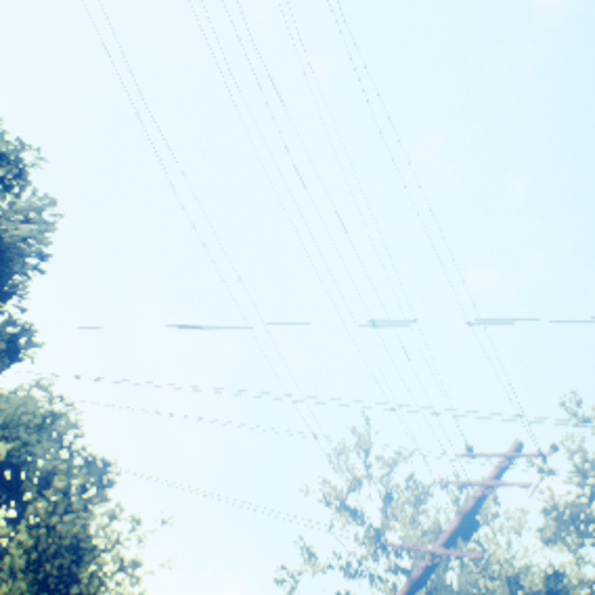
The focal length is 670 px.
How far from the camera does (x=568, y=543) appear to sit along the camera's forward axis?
17.4 m

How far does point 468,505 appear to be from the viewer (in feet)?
37.8

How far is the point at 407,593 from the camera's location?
10.3 metres

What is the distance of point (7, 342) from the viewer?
73045 millimetres

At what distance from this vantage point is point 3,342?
2852 inches
